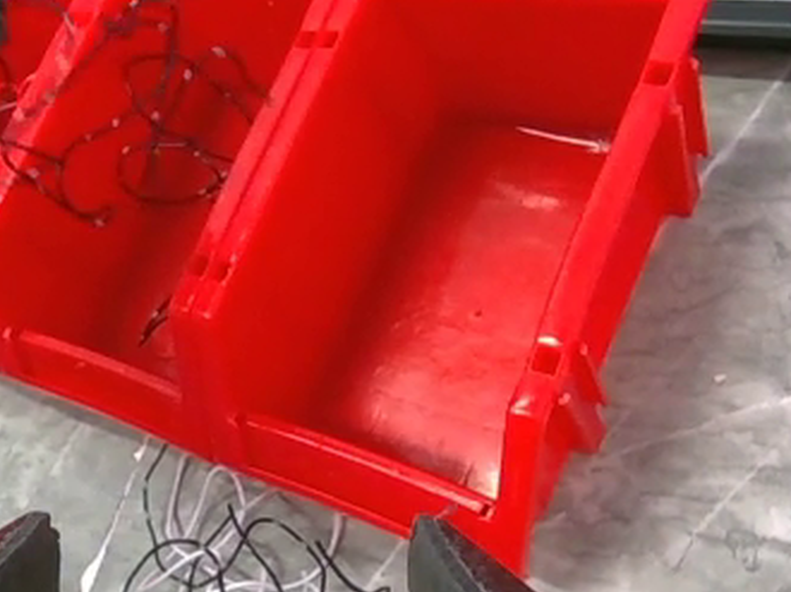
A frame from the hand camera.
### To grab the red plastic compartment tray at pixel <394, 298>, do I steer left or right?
right

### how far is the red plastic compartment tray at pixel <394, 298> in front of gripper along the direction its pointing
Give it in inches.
7.4 in

